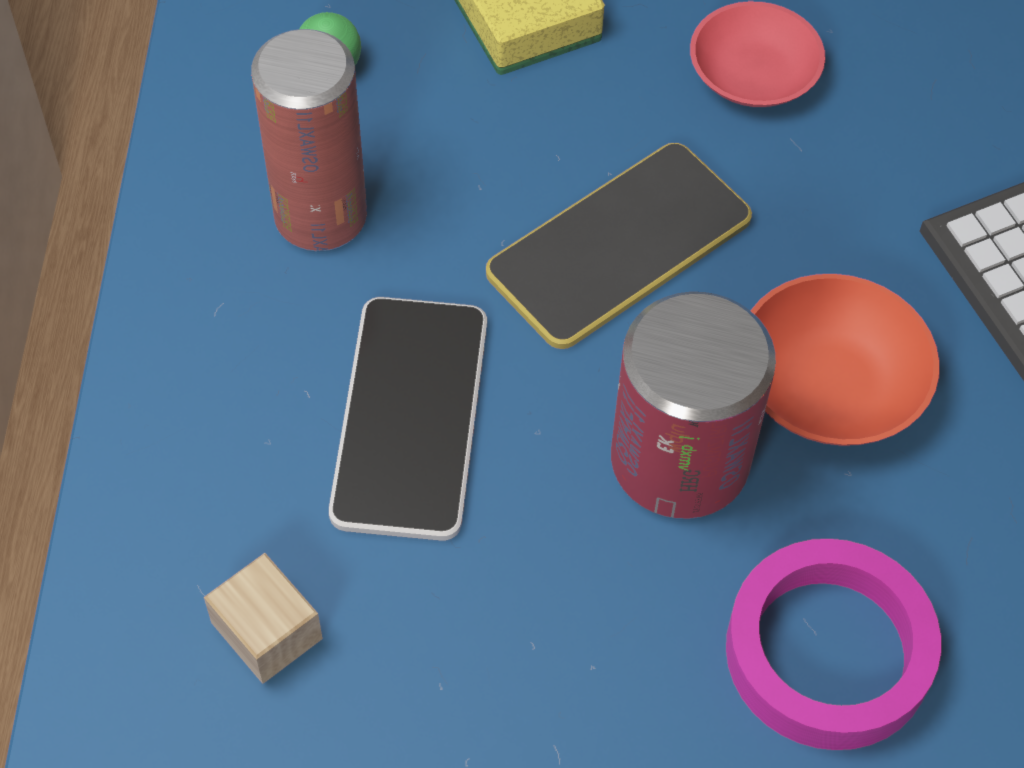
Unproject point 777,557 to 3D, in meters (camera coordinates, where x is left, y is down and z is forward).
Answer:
(-0.133, 0.087, 0.960)

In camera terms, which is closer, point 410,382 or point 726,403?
point 726,403

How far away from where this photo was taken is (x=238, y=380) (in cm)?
103.7

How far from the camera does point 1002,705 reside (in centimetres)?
94.6

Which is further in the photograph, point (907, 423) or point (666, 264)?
point (666, 264)

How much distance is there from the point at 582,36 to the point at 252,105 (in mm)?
202

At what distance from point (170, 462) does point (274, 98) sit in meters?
0.200

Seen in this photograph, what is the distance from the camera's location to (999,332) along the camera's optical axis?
1047 mm

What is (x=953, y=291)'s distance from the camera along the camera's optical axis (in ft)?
3.523

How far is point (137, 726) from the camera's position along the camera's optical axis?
93.4 centimetres

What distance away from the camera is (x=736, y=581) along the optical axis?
97.9 cm

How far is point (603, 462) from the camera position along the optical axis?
1.014 meters

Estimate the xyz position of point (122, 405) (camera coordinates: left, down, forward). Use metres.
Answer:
(0.210, 0.012, 1.028)

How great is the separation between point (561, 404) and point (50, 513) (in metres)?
1.021

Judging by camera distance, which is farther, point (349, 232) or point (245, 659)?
point (349, 232)

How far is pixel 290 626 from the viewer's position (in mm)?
927

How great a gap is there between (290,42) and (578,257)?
204mm
